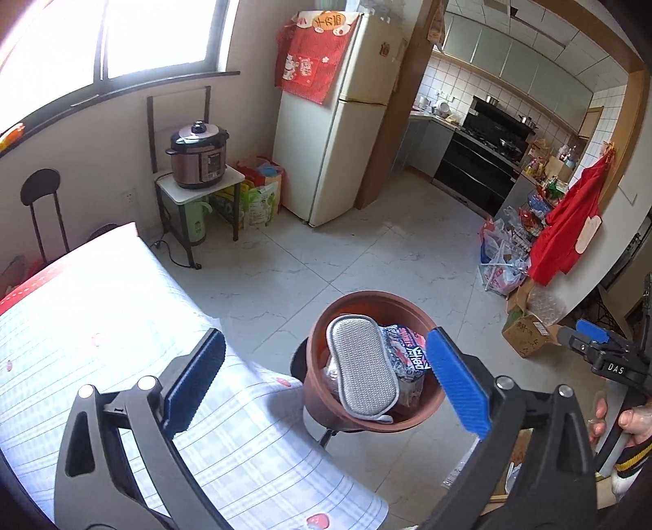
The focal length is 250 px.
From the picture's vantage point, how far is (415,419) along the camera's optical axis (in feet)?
1.006

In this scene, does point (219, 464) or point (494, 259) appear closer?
point (219, 464)

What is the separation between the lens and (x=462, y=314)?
1.435m

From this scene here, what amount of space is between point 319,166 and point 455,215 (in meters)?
1.737

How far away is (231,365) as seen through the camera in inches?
10.19

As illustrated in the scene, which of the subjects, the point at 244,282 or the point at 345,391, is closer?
the point at 345,391

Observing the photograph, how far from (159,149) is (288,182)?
85.1 cm

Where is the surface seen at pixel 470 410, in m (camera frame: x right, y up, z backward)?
(0.049, -0.051, -0.065)

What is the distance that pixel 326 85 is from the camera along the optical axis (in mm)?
1048

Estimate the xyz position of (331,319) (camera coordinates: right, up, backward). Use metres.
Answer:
(0.008, -0.097, -0.420)

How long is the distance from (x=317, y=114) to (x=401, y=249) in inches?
42.08

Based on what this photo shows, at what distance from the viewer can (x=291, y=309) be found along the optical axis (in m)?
1.212

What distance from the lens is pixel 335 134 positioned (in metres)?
1.194

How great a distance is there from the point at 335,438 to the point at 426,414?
69.8 centimetres

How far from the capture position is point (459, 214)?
243.5 cm

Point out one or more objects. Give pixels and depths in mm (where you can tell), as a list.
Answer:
- checked cloth (81, 326)
- brown round bin (419, 412): 331 mm
- fridge (337, 134): 1204 mm
- small stand (178, 192): 969 mm

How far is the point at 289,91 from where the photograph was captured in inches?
46.87

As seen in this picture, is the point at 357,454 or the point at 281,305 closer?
the point at 357,454
